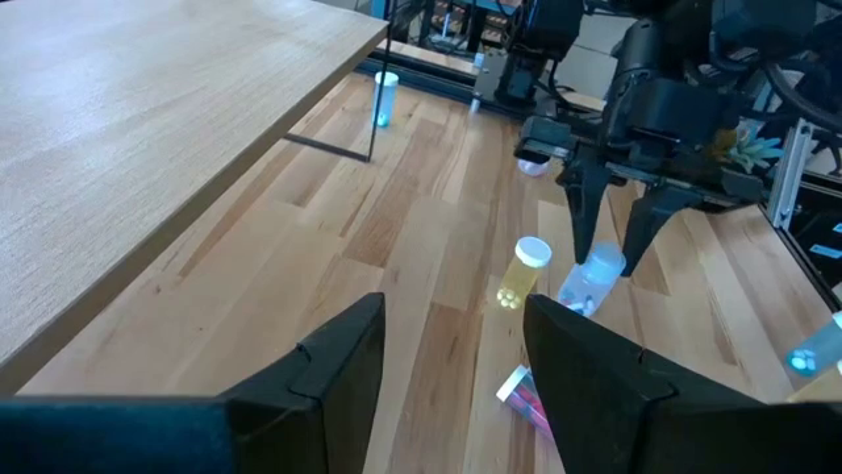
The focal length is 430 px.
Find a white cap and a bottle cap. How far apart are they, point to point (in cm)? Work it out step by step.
White cap: at (533, 250), depth: about 32.1 cm
Bottle cap: at (603, 265), depth: about 32.2 cm
Offset across the image: about 5.4 cm
Depth offset = 32.2 - 32.1 = 0.1 cm
Total distance = sqrt(offset across the image^2 + depth offset^2) = sqrt(5.4^2 + 0.1^2) = 5.4 cm
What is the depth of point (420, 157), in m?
0.51
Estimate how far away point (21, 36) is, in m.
0.23
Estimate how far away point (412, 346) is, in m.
0.31
